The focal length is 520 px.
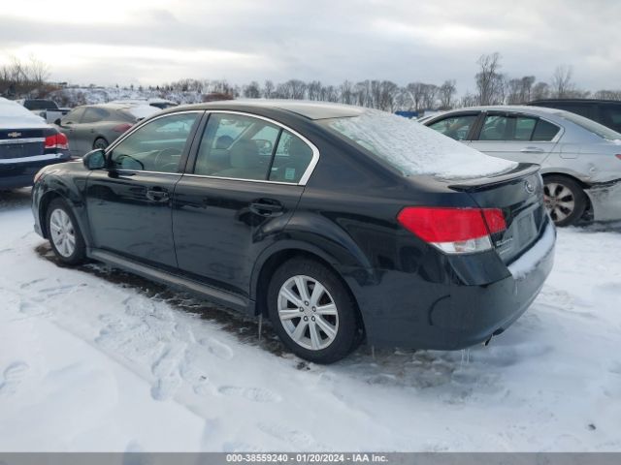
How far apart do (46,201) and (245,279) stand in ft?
9.12

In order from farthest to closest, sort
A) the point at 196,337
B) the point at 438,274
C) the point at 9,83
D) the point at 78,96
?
the point at 78,96, the point at 9,83, the point at 196,337, the point at 438,274

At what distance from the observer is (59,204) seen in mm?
4922

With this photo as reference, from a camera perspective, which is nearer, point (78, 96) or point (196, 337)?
point (196, 337)

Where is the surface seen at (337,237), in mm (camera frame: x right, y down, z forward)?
(151, 30, 2959)

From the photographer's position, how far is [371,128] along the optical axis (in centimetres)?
349

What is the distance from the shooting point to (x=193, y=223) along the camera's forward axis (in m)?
3.69

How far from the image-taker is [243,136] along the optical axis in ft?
11.9

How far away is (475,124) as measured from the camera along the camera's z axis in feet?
23.9

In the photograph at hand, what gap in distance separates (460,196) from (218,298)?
1.79 metres

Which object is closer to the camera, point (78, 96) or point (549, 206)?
point (549, 206)

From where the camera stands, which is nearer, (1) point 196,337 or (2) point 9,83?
(1) point 196,337

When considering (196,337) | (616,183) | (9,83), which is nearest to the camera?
(196,337)

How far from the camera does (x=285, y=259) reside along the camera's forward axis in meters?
3.26

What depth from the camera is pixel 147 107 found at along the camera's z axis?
44.4ft

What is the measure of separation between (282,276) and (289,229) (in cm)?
33

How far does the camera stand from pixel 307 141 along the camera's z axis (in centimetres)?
324

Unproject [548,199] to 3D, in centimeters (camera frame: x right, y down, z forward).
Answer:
(307, -43, 672)

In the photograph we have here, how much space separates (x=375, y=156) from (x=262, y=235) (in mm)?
853

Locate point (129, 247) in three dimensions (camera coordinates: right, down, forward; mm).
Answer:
(-1478, 123, 4262)

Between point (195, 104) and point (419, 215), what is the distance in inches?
91.3

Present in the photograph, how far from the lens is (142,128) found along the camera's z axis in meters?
4.36

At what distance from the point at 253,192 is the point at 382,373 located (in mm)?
1396
